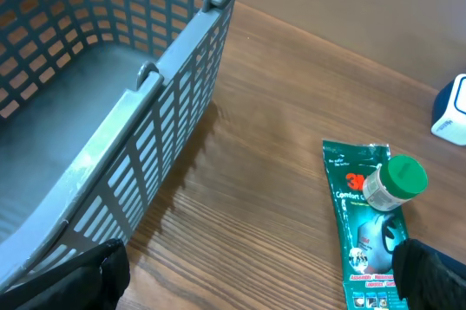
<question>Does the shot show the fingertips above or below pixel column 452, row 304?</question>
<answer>above</answer>
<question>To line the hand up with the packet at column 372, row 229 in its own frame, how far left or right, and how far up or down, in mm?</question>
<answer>right by 173, down by 234</answer>
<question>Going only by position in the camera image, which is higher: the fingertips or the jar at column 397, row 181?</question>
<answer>the jar at column 397, row 181</answer>
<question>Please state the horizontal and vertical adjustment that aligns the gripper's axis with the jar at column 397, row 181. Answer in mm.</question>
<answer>right by 196, down by 146</answer>
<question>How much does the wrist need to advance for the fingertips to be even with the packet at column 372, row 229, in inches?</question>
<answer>11.1</answer>
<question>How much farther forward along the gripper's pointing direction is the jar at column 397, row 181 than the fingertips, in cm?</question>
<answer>28.5</answer>
